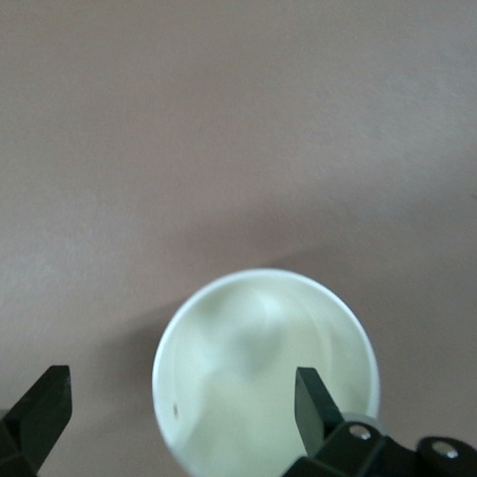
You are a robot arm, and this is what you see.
Which direction, left or right, aligns the end effector with the cup seen at column 267, row 368? Right
Along the line the hand is pointing, how far ahead of the fingertips does the cup seen at column 267, row 368 lie? 1.8 inches
